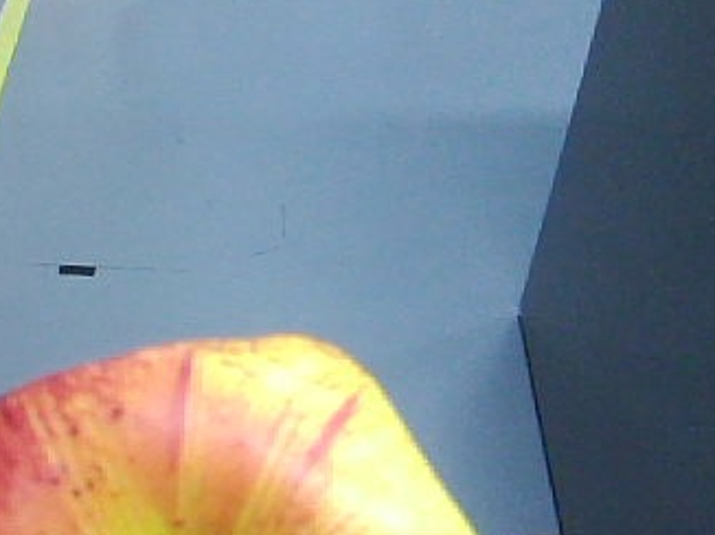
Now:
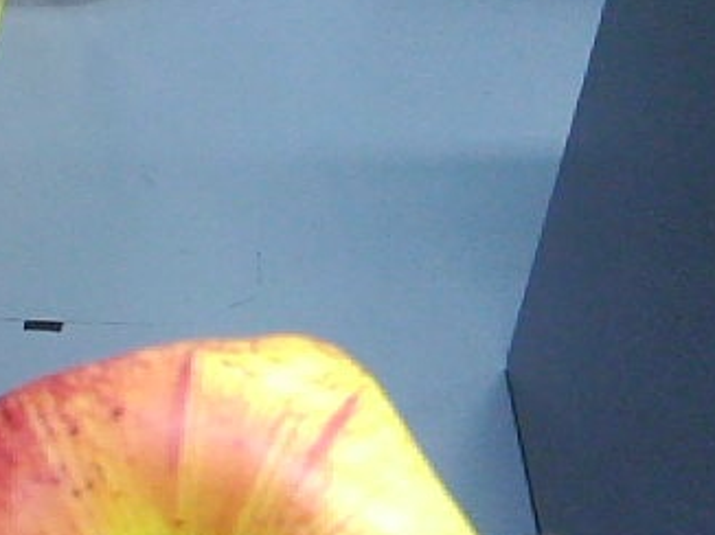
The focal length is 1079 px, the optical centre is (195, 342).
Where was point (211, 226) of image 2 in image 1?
[237, 181]
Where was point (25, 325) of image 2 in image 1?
[60, 270]
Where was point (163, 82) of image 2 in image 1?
[191, 47]
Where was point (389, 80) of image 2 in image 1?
[410, 46]
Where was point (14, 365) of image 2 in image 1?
[49, 307]
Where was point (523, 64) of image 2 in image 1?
[540, 33]
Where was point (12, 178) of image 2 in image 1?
[45, 135]
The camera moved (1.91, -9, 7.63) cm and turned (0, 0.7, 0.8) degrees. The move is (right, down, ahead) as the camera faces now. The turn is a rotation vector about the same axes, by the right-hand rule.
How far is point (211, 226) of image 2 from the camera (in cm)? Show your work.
Same point in image 1: (237, 181)
Lens distortion: small
Corrected for the turn = (237, 181) rotated by (0, -0.7, -0.8) degrees = (222, 181)
Disparity in y = 181 - 226 = -45 px
Pixels from centre = 181 - 342 = -161 px
Depth = (focal length * move down - pixels from centre * move ahead) / disparity = (1079 * (-9) - (-161) * 7.63) / (-45) = (-9711 - (-1228.43)) / (-45) = -8482.57 / (-45) = 188.5 cm
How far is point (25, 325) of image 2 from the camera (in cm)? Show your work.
Same point in image 1: (60, 270)
Lens distortion: small
Corrected for the turn = (60, 270) rotated by (0, -0.7, -0.8) degrees = (46, 272)
Disparity in y = 272 - 325 = -53 px
Pixels from centre = 272 - 342 = -70 px
Depth = (focal length * move down - pixels from centre * move ahead) / disparity = (1079 * (-9) - (-70) * 7.63) / (-53) = (-9711 - (-534.1)) / (-53) = -9176.9 / (-53) = 173.1 cm
